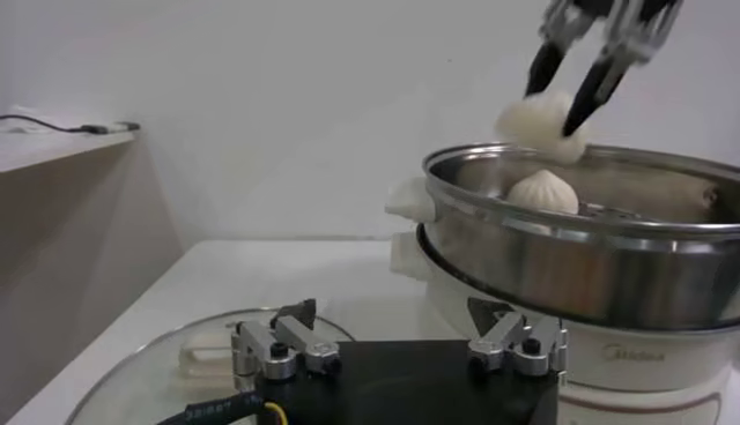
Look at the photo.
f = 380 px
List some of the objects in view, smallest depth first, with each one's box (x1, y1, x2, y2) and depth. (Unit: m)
stainless steel steamer pot: [419, 143, 740, 331], 0.219 m
white electric cooker: [391, 232, 740, 425], 0.260 m

